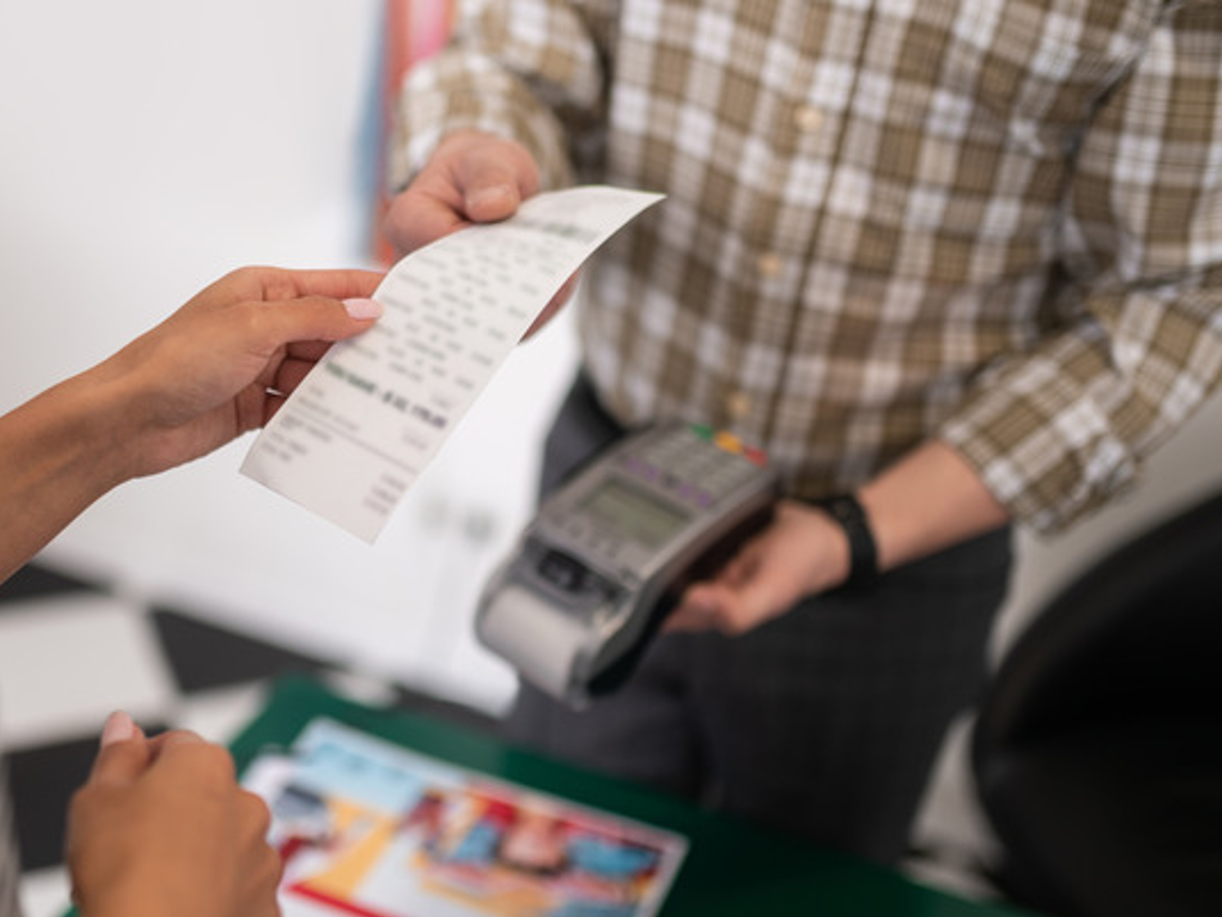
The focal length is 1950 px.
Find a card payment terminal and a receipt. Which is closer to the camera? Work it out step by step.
Card payment terminal: at (621, 555), depth ~ 95.6 cm
Receipt: at (427, 356), depth ~ 82.3 cm
Depths: 82.3 < 95.6
Closer to the camera: receipt
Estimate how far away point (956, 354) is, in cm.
106.3
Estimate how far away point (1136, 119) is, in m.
0.96
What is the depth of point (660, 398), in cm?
114.2
